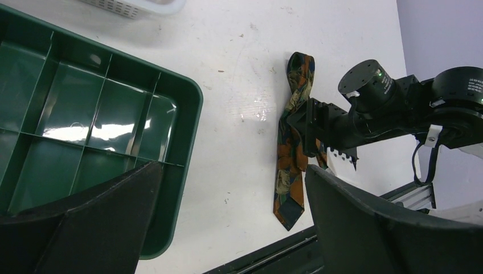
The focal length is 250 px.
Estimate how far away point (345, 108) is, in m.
0.641
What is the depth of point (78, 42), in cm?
28.0
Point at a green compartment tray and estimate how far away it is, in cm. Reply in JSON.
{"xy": [99, 111], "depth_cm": 35.2}
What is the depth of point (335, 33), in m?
0.641
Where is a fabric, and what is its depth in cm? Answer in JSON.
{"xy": [292, 162], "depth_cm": 52.6}
